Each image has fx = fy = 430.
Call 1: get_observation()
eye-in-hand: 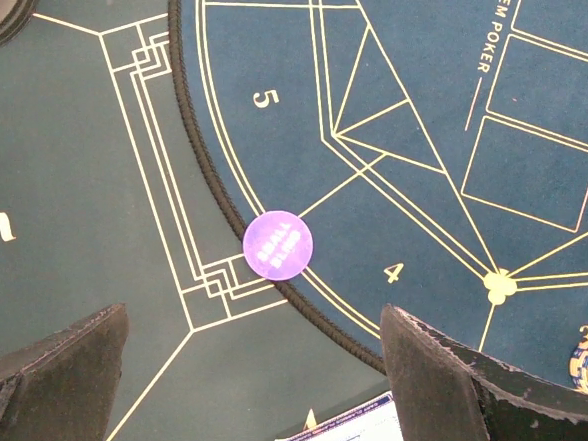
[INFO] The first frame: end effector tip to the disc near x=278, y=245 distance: 146 mm
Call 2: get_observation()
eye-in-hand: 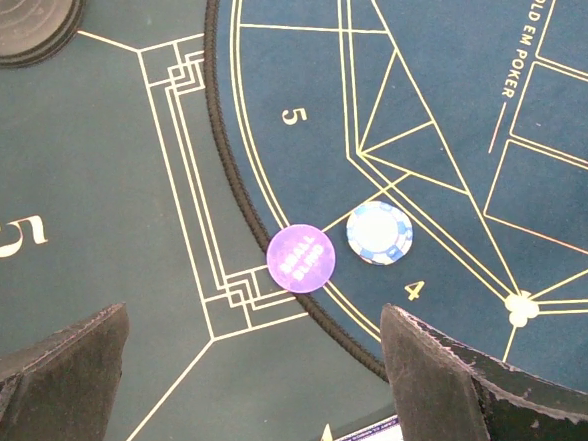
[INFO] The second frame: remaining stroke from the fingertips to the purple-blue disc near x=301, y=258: 109 mm
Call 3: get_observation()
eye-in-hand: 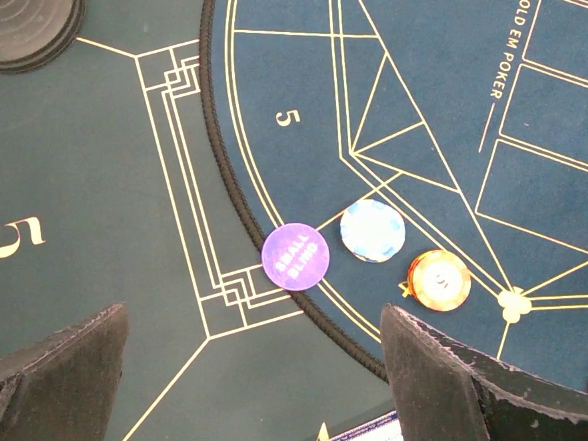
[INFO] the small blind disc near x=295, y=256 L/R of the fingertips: right
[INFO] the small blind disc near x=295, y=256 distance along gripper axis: 113 mm
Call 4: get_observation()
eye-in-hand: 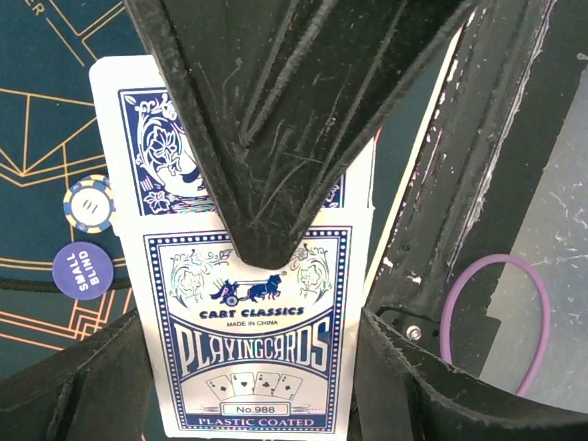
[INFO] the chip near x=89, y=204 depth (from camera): 323 mm
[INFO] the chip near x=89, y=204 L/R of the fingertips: left
